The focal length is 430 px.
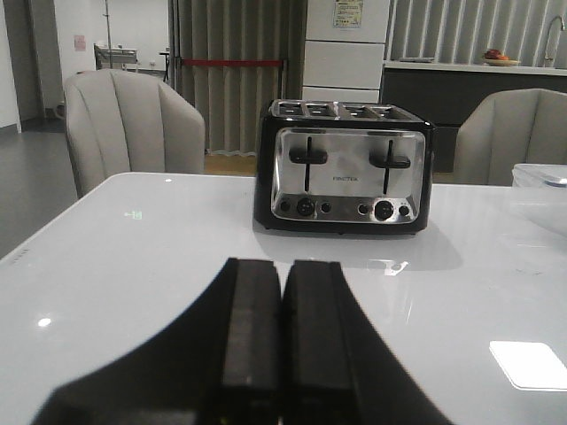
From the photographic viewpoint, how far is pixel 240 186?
34.32 inches

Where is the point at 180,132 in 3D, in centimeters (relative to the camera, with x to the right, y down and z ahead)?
(-38.6, -22.5, 161.6)

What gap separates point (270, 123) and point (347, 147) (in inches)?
4.50

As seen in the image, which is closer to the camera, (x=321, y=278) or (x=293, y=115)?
(x=321, y=278)

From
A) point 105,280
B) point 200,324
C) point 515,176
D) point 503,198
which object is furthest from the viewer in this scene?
point 503,198

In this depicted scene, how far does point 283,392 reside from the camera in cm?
7.2

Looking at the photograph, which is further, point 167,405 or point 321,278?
point 321,278

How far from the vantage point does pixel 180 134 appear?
1618 mm

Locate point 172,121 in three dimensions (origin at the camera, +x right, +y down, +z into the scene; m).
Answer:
(-0.414, -0.263, 1.608)

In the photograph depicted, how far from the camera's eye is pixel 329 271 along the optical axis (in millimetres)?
111

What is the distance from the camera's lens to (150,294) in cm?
48.5

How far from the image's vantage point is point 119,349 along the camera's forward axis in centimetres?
39.7

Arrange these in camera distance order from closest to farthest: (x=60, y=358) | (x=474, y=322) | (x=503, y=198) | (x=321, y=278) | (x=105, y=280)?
(x=321, y=278), (x=60, y=358), (x=474, y=322), (x=105, y=280), (x=503, y=198)

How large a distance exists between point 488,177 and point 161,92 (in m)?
1.30

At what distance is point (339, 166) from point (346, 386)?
56.3cm

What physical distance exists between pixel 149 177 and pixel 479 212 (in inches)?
25.45

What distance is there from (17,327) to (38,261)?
0.14 meters

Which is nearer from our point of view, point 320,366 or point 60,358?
point 320,366

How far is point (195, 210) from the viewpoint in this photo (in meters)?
0.74

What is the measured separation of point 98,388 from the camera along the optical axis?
6.3cm

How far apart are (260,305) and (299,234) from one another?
1.856ft

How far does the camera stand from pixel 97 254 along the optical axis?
0.57 metres

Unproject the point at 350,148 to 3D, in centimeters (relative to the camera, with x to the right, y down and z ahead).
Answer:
(9.4, -6.3, 61.6)
